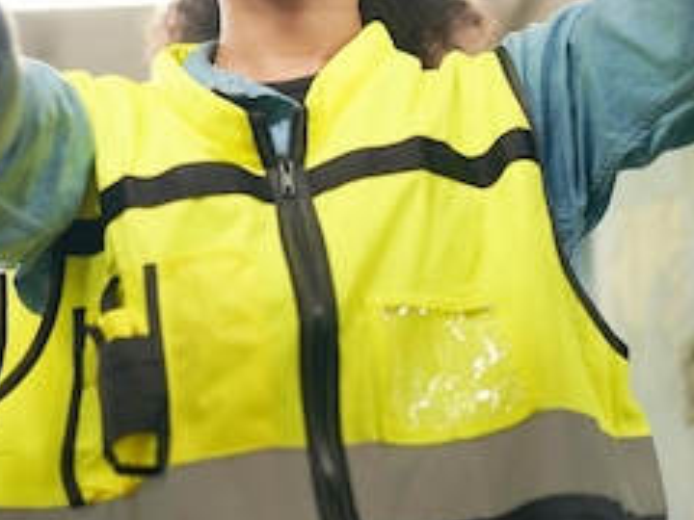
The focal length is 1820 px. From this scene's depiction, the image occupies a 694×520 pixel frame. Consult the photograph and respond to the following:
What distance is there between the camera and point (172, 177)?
1.23 m

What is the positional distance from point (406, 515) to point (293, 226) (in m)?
0.20

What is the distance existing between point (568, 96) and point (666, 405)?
1017mm

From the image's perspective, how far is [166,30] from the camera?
1.72 m

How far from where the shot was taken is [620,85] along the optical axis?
1.27 meters

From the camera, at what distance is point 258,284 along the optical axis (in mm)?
1165

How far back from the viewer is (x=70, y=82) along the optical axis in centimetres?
130

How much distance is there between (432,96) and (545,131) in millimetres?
86

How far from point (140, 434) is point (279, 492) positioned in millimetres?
94

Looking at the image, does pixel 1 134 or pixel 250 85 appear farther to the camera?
pixel 250 85

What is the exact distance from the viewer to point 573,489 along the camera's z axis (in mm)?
1138

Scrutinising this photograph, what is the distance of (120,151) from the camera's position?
1.27m

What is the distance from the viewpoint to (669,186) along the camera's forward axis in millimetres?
2305

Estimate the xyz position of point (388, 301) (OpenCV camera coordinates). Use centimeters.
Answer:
(3, 3, 117)

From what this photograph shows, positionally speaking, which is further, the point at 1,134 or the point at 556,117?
the point at 556,117

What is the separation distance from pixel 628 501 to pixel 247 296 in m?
0.28

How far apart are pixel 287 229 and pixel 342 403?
0.40 ft

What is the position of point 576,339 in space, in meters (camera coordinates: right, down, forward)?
(0.15, 0.05, 1.20)

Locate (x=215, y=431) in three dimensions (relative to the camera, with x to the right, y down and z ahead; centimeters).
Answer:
(-8, 11, 114)

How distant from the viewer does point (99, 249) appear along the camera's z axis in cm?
124
